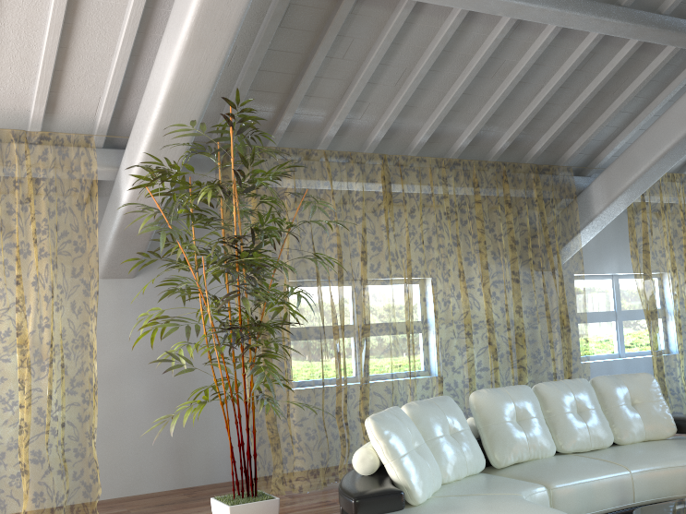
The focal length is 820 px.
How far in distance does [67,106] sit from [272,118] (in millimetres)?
1456

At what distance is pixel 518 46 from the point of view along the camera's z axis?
6.09 meters

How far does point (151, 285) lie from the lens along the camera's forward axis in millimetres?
6543

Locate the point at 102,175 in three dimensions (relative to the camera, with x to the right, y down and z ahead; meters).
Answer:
(-1.68, -0.57, 5.78)

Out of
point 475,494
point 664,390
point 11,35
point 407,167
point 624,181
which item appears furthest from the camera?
point 664,390

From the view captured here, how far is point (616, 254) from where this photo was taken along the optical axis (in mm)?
8958

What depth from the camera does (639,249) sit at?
13559mm

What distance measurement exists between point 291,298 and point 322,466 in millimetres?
2519

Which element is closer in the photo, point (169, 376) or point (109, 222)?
point (109, 222)

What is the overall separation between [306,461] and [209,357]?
633 centimetres

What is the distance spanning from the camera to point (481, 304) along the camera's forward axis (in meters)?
11.8

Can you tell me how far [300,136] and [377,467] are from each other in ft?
10.7

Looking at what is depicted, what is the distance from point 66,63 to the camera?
5.14 metres

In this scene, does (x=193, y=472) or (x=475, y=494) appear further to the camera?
(x=193, y=472)

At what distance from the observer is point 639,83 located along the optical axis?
682 centimetres

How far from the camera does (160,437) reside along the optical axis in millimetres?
6471

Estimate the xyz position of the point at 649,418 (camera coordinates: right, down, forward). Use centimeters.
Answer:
(190, 100, 506)

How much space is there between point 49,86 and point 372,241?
700cm

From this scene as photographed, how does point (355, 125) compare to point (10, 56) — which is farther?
point (355, 125)

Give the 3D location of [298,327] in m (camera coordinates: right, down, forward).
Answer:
(-0.60, 0.94, 11.16)

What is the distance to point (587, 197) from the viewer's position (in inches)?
303

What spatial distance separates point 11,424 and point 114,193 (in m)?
6.74

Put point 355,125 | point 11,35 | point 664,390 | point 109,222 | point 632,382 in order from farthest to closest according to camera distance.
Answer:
point 664,390, point 355,125, point 109,222, point 632,382, point 11,35
